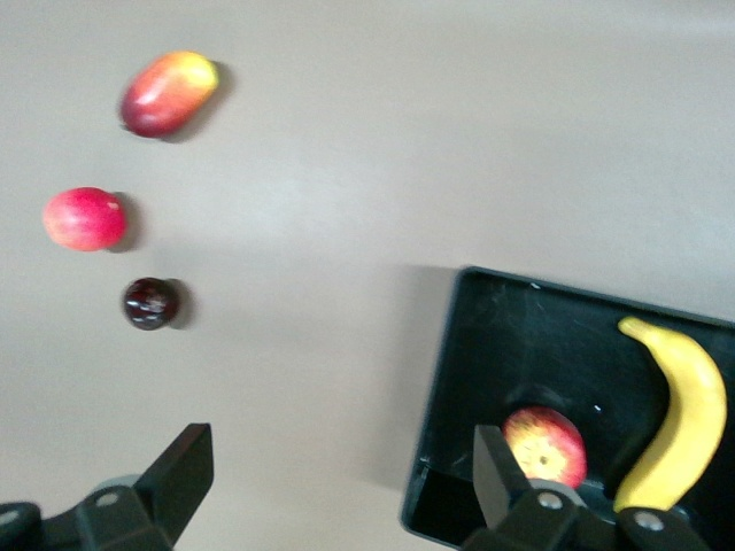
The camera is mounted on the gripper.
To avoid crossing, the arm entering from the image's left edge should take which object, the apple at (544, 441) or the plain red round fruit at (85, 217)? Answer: The plain red round fruit.
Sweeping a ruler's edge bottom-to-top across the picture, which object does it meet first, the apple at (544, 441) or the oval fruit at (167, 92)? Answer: The apple.
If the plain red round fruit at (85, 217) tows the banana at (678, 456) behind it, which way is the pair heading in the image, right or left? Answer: Left.
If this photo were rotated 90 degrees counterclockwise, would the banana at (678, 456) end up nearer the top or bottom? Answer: Top.
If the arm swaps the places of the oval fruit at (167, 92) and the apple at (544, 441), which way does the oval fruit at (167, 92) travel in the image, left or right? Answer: Right.
